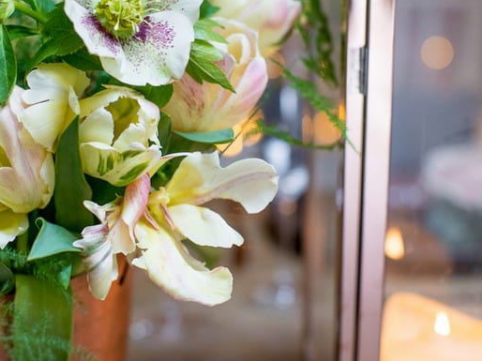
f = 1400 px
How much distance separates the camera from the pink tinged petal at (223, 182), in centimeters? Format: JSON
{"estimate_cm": 67.1}
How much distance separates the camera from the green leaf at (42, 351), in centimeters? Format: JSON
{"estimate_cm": 67.9}
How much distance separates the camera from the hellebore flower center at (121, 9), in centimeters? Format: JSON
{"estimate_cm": 63.7}
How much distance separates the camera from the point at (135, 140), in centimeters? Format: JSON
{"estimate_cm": 63.6}
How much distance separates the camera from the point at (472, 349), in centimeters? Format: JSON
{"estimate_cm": 77.9}
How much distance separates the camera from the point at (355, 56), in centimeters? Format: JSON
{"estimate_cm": 71.6}
